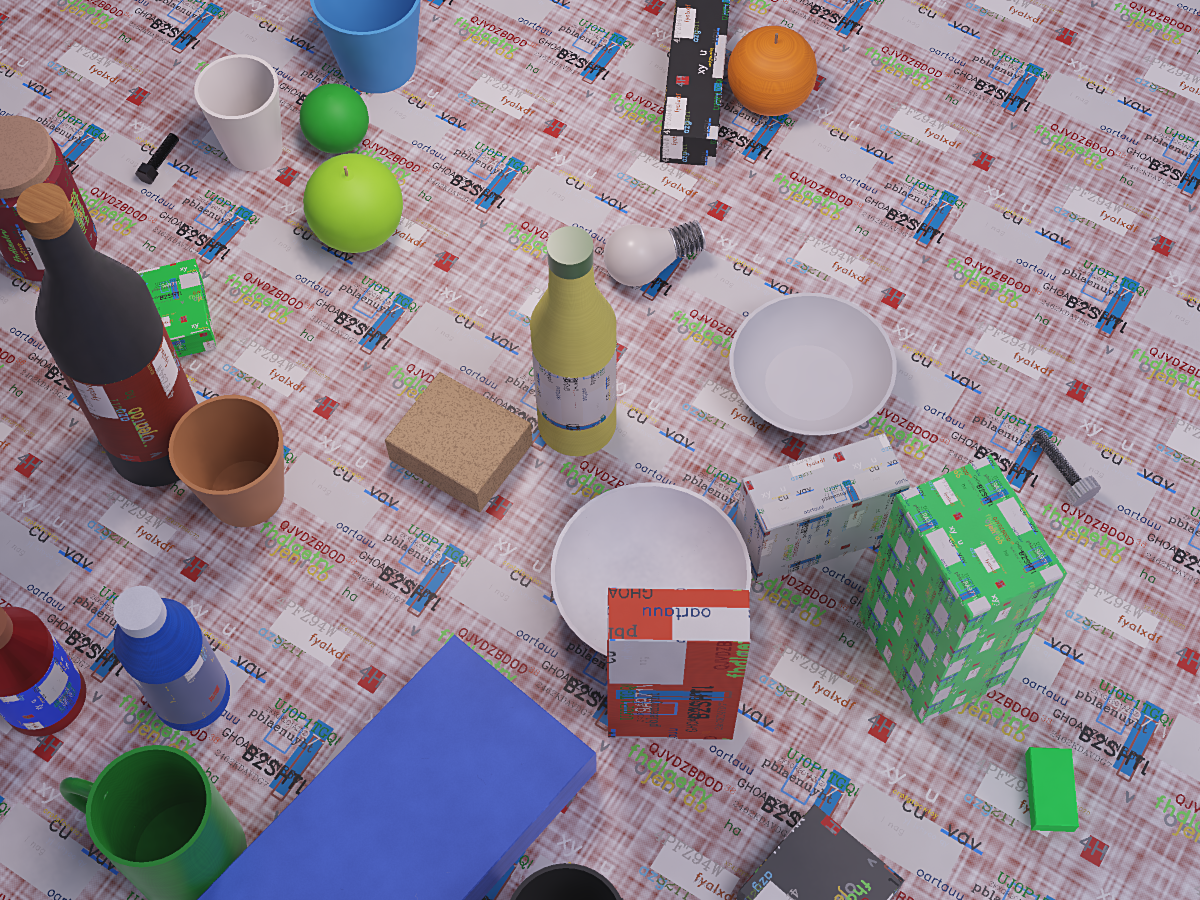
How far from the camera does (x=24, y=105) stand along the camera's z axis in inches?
57.14

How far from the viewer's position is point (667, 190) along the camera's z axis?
140.3 centimetres

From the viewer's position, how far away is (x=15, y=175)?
4.137ft

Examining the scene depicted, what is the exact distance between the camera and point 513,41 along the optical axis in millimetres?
1481

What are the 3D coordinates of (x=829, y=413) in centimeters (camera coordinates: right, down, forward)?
(17.4, -2.8, 129.7)

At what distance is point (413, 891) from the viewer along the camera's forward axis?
1090 millimetres

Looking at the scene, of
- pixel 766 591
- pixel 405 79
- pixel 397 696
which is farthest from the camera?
pixel 405 79

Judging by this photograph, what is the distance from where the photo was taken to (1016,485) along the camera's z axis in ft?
4.169

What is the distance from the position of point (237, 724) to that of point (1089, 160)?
81.9cm

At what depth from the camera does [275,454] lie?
4.104 ft

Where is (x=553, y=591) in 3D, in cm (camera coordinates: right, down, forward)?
(-3.2, 9.9, 119.2)

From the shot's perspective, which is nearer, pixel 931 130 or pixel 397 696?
pixel 397 696

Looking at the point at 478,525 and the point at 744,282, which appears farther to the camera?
the point at 744,282

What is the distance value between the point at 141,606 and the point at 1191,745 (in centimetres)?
70.9

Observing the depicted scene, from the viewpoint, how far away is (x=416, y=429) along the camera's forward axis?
1.260 m

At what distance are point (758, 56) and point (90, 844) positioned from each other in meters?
0.788

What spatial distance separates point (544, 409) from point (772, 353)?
19.5cm
